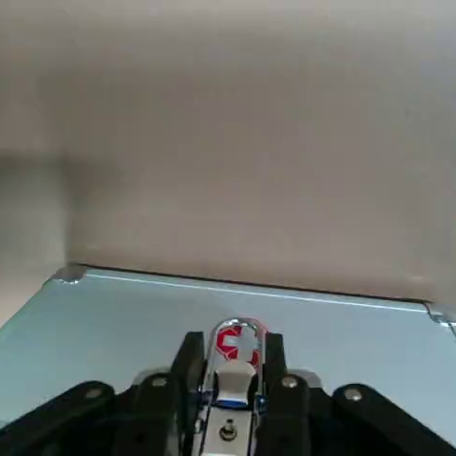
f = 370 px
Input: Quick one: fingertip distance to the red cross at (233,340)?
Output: approx. 0.8 inches
